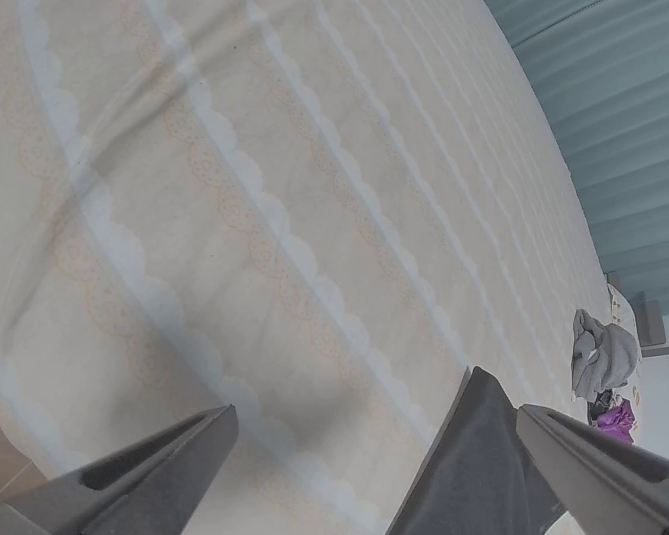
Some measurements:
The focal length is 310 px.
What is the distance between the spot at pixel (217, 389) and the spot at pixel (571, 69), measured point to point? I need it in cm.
167.4 cm
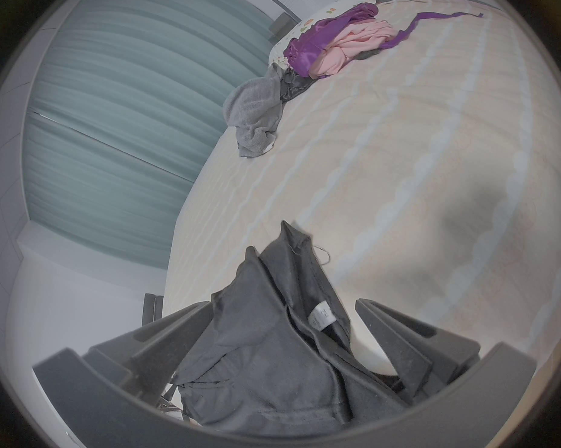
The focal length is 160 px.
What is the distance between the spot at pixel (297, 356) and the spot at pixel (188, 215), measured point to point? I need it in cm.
94.7 cm
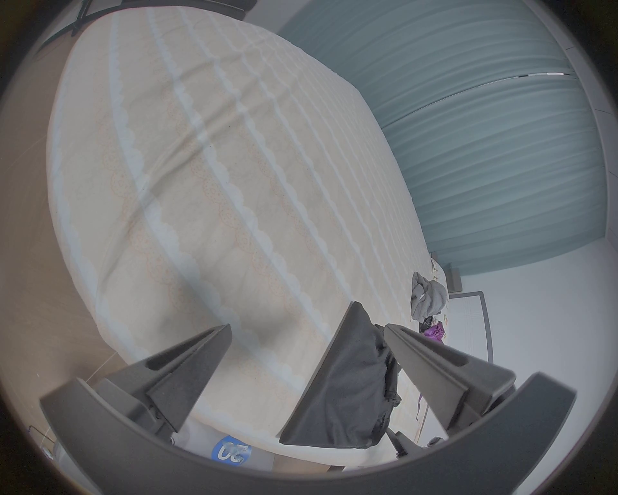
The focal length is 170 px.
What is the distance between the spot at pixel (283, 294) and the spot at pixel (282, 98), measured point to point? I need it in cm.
33.1 cm
